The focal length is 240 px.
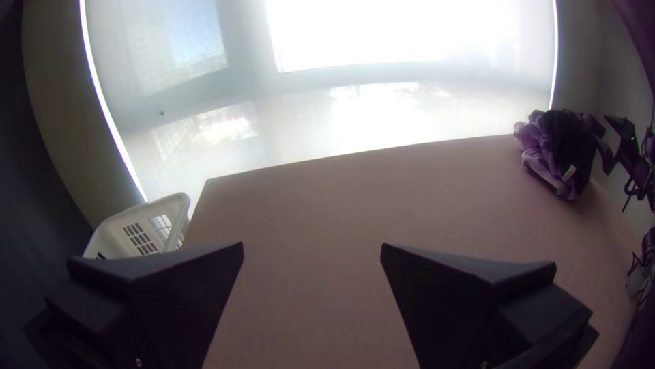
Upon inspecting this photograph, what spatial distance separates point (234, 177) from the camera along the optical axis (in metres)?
0.580

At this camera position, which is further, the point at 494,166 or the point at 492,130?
the point at 492,130

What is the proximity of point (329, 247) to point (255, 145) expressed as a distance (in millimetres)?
454

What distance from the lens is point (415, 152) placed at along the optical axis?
559 mm

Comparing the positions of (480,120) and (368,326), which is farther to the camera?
(480,120)

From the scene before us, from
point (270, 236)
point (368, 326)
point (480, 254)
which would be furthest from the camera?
point (270, 236)

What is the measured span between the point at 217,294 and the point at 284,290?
0.256 meters

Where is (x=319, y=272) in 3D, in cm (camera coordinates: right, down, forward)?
(1.3, 12.2, 33.2)

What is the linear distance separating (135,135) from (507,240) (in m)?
1.043

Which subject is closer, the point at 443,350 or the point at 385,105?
the point at 443,350

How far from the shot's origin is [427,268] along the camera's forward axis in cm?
6.9

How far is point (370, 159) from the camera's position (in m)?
0.558

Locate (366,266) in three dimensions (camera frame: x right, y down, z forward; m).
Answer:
(0.081, 0.114, 0.326)

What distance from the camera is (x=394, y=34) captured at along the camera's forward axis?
0.544 metres

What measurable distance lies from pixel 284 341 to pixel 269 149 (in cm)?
57.1

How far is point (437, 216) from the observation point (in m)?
0.378

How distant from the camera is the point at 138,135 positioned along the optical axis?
633mm

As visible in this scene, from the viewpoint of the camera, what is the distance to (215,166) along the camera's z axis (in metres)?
0.730

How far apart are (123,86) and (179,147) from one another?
0.998ft

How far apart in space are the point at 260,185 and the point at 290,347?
36.4cm

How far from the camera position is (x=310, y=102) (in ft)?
2.135

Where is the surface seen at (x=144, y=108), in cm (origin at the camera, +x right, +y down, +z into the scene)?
(-53.7, -25.8, 58.8)

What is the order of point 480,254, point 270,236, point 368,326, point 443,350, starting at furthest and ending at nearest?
1. point 270,236
2. point 480,254
3. point 368,326
4. point 443,350
